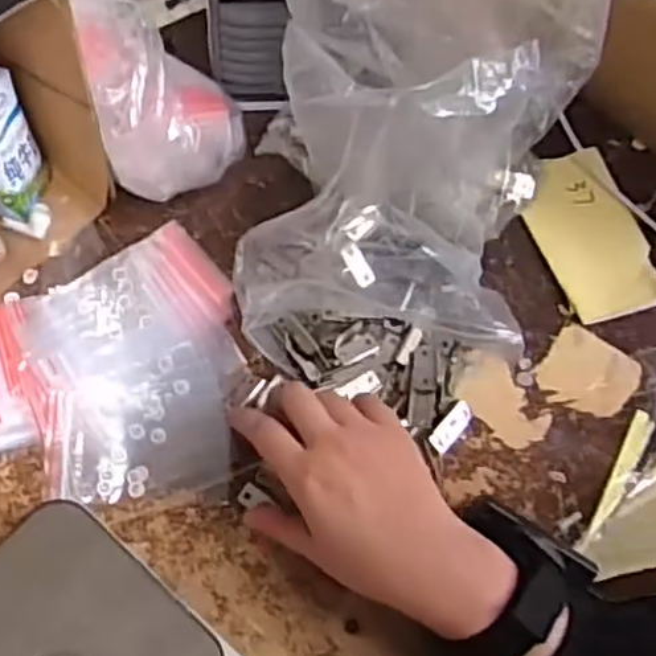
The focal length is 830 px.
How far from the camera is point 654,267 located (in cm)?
59.1

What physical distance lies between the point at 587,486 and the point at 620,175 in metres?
0.245

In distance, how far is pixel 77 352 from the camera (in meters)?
0.508

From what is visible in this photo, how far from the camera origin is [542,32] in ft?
1.625

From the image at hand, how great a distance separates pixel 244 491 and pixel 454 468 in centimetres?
12.9

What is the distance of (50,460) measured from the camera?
1.579 feet

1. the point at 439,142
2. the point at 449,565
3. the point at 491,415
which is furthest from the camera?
the point at 491,415

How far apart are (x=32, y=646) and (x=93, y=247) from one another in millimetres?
275

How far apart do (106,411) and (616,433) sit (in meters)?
0.314

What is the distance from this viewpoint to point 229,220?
1.956 feet

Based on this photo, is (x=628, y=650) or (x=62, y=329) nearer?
(x=628, y=650)

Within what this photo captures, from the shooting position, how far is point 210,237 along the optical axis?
0.584 metres

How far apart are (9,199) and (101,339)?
12.2 centimetres

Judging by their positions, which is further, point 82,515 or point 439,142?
point 439,142

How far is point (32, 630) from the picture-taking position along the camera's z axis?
403mm

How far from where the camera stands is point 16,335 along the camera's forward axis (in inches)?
20.15

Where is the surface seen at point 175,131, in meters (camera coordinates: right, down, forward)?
(-0.097, -0.122, 0.514)

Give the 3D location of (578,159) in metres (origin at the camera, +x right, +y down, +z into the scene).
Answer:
(0.177, -0.120, 0.634)

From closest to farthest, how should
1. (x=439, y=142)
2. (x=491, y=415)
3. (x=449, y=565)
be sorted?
(x=449, y=565)
(x=439, y=142)
(x=491, y=415)

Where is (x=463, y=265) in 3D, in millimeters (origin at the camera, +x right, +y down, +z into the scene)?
(84, -39, 548)

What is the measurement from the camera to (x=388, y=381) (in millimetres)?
533

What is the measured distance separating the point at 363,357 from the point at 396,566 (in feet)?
0.513

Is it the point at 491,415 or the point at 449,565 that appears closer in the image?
the point at 449,565
